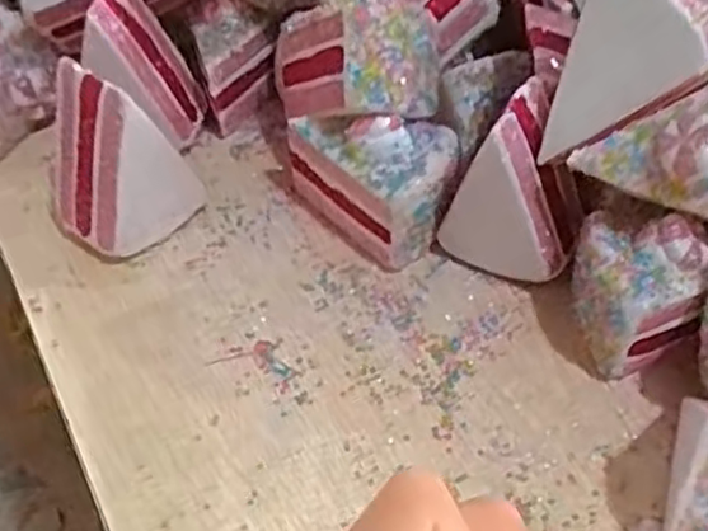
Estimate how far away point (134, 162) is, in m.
0.362
